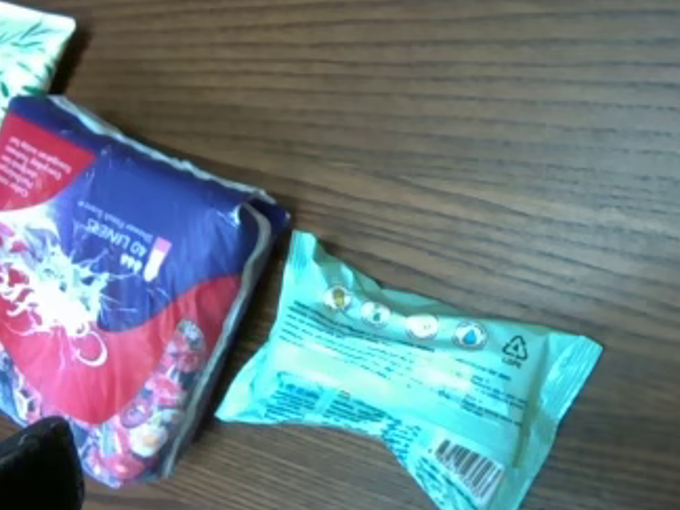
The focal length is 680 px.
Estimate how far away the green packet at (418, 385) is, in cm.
25.6
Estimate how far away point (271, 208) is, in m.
0.286
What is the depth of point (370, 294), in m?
0.274
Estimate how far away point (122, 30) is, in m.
0.346
